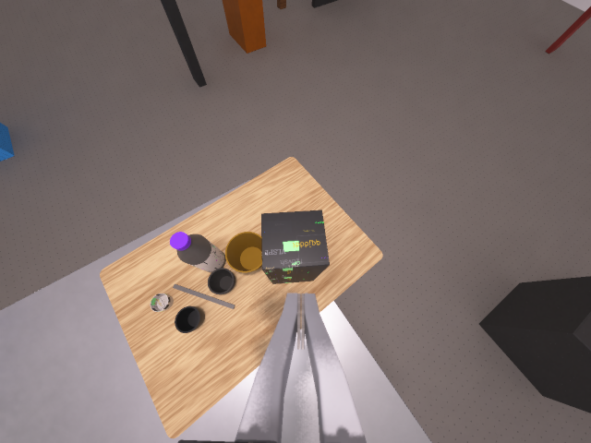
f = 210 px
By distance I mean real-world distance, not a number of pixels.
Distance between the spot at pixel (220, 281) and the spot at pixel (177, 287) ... 96mm
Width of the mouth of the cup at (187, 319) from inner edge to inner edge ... 45mm
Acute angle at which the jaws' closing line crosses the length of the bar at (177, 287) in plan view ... 17°
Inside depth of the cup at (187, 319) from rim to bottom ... 41mm
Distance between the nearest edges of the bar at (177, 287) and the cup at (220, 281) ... 16mm
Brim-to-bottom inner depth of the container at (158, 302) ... 21mm
